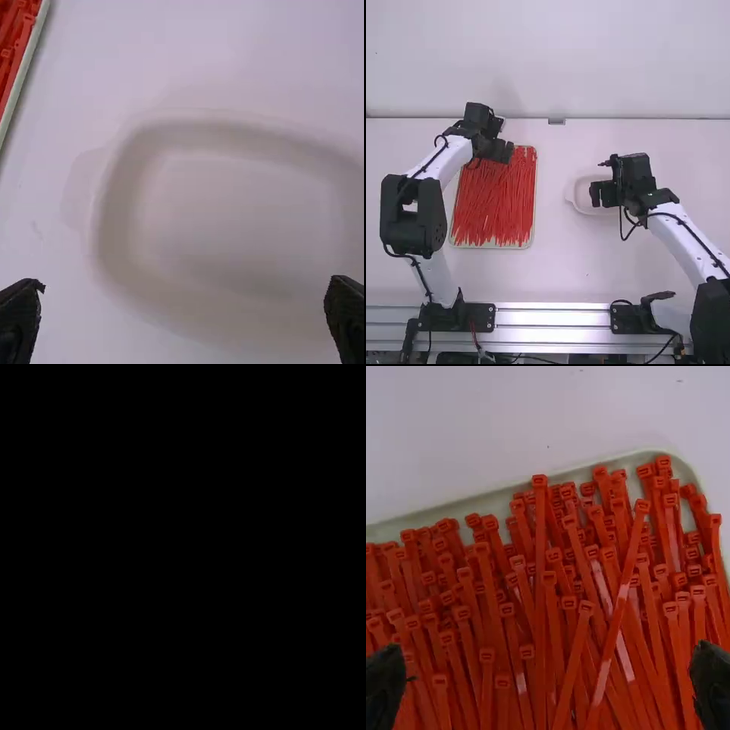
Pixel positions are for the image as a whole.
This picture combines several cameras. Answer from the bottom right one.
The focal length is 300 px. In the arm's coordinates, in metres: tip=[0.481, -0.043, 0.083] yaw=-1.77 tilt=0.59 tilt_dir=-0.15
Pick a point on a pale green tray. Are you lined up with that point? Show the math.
Pale green tray: pixel (389, 528)
Spot straight below the gripper: (552, 626)
Offset right in the image ≈ -0.110 m
Offset up in the image ≈ 0.063 m
Image right, in the arm's axes = (cos(yaw), sin(yaw)) = (cos(-1.77), sin(-1.77)) = (-0.198, -0.980)
Image up, in the arm's axes = (-sin(yaw), cos(yaw)) = (0.980, -0.198)
Move = offset right · image right + offset up · image up = -0.110 · (-0.198, -0.980) + 0.063 · (0.980, -0.198) = (0.084, 0.095) m
Target = tip + move = (0.481, -0.043) + (0.084, 0.095) = (0.565, 0.052) m
Distance to move = √(0.084² + 0.095²) = 0.127 m
Lined up (within 0.02 m)? 0.127 ≥ 0.02, so no
